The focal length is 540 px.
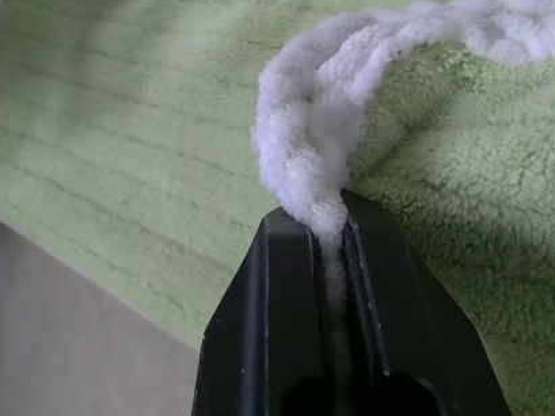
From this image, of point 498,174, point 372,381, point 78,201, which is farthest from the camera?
point 78,201

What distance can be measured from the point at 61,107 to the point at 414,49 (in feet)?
0.372

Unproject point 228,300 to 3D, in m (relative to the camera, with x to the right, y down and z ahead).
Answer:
(-0.006, 0.012, 0.070)

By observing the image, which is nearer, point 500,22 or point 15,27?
point 500,22

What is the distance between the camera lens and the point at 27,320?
183 mm

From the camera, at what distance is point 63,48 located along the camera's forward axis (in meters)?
0.174

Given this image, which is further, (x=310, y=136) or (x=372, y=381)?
(x=310, y=136)

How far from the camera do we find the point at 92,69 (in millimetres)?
161

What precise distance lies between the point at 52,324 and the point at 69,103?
0.235 ft

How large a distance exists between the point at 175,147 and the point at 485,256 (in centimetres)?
7.6

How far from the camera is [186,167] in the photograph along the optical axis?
0.125 m

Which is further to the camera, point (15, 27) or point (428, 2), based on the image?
point (15, 27)

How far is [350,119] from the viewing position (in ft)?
0.306

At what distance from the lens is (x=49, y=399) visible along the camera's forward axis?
0.169 m

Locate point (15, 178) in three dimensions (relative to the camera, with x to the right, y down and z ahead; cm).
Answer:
(-8.1, -0.9, 16.4)

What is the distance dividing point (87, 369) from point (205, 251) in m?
0.071

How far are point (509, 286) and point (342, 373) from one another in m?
0.033

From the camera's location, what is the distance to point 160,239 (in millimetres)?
124

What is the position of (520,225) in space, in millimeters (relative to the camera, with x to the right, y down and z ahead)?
(37, 3, 83)

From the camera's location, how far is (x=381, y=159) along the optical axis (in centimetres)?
9.6

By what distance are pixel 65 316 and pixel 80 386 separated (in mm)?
23

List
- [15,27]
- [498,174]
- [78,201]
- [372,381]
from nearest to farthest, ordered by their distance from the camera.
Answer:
[372,381] < [498,174] < [78,201] < [15,27]

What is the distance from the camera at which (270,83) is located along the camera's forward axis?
98 millimetres
